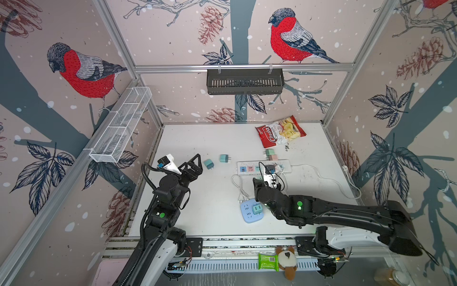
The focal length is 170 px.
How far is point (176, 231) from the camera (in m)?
0.67
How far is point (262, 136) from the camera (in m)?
1.12
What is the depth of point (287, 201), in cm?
56.1
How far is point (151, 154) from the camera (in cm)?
113.5
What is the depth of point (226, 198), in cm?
89.8
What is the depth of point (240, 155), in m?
1.06
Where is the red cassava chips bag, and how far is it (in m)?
(281, 131), 1.105 m
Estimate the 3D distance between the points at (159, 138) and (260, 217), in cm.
80.7
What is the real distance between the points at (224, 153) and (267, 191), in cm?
55.5
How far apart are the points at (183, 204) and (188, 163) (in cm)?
15.1
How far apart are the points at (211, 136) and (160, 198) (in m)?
0.65
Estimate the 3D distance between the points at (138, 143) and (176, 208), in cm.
62.6
